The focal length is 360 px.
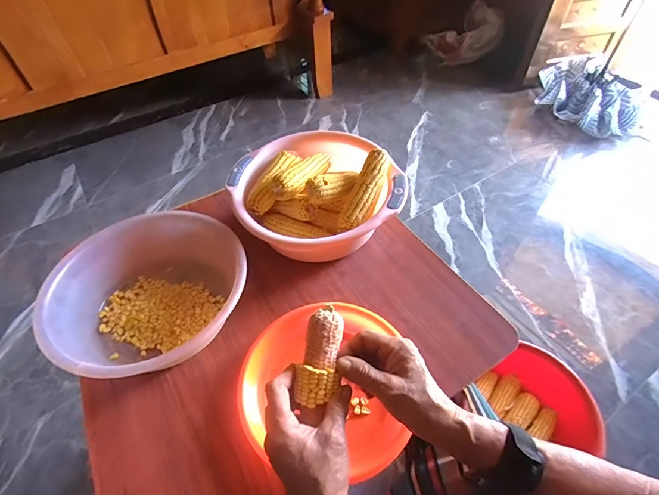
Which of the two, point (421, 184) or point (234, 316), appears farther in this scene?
point (421, 184)

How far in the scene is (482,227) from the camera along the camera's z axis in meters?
1.475

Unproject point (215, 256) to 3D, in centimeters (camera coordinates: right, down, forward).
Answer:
(-20.4, 1.6, 64.8)

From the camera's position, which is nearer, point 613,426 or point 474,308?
point 474,308

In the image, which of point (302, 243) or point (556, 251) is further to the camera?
point (556, 251)

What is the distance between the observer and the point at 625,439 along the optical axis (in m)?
0.930

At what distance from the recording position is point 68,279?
534 millimetres

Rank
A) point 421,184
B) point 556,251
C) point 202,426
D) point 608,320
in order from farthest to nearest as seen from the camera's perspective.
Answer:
point 421,184 → point 556,251 → point 608,320 → point 202,426

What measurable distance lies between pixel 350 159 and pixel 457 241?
2.682ft

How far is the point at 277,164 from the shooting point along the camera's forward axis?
0.679 meters

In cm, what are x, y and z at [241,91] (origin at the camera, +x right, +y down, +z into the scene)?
(-54.5, -96.0, 222.4)

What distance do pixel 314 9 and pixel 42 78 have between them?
4.013 ft

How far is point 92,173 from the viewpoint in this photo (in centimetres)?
160.5

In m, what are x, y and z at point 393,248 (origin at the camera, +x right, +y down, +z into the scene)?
(0.118, 0.002, 0.667)

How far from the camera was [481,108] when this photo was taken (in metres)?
2.372

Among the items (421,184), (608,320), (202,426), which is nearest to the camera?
(202,426)

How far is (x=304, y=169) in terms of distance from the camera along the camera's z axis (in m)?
0.644

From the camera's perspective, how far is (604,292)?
1.252m

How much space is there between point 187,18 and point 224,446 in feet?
5.451

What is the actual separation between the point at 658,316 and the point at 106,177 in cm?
216.1

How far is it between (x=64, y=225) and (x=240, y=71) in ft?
4.383

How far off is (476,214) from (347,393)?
4.475 ft

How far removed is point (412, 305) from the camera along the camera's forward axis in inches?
23.12
